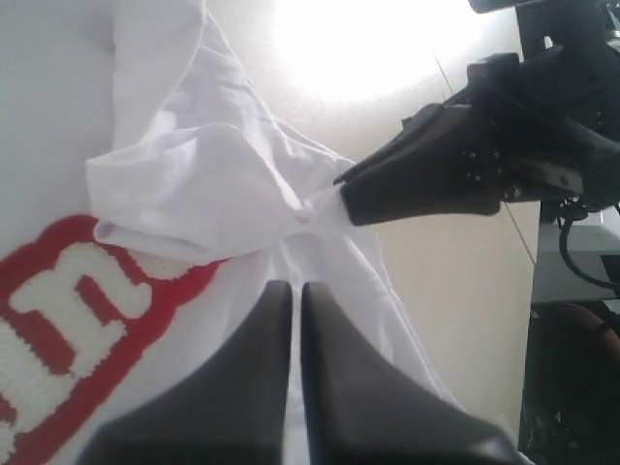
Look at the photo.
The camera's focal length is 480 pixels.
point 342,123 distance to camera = 39.0 cm
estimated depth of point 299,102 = 35.0 cm
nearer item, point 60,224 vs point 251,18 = Point 60,224
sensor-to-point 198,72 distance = 25.2 cm
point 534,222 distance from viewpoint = 76.2 cm
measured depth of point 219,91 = 25.7 cm
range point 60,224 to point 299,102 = 20.2 cm
